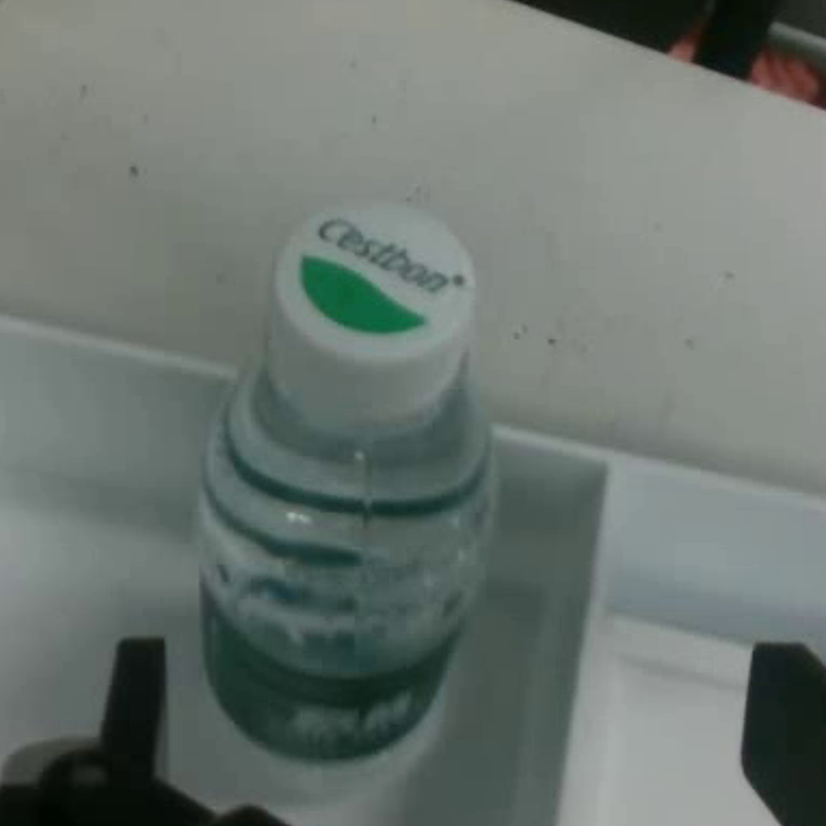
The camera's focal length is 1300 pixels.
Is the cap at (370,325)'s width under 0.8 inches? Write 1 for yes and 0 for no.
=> 0
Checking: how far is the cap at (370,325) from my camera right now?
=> 22.6 centimetres.
